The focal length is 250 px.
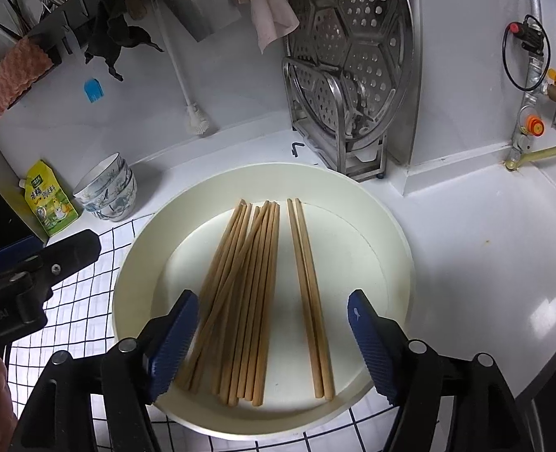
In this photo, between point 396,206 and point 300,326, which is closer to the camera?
point 300,326

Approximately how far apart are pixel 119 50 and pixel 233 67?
0.682 ft

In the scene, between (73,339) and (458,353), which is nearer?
(458,353)

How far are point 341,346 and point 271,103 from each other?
44.7 centimetres

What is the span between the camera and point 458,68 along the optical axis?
21.8 centimetres

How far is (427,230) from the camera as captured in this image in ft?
0.958

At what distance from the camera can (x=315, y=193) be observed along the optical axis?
0.305m

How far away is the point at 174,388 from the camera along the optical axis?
7.31 inches

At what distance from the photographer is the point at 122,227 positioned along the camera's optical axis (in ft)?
1.216

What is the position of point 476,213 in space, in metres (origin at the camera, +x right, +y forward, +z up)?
(0.298, 0.295, 0.022)

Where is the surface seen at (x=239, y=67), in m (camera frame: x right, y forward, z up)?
(-0.069, 0.398, 0.293)

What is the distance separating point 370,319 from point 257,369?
0.486 ft

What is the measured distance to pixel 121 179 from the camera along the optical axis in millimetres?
369

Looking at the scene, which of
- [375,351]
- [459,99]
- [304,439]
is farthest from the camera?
[459,99]

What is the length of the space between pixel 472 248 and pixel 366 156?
18.8 cm

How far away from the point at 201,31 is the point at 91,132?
29.3 centimetres

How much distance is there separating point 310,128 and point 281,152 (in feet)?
0.238

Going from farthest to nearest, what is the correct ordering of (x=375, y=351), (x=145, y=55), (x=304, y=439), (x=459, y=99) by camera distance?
(x=145, y=55)
(x=459, y=99)
(x=304, y=439)
(x=375, y=351)

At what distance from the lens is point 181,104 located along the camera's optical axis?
0.416 meters

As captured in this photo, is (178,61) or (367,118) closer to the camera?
(367,118)

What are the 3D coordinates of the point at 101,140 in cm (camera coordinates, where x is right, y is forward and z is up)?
(-35.9, 40.5, 18.0)

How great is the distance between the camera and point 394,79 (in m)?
0.188

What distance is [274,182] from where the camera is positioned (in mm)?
315
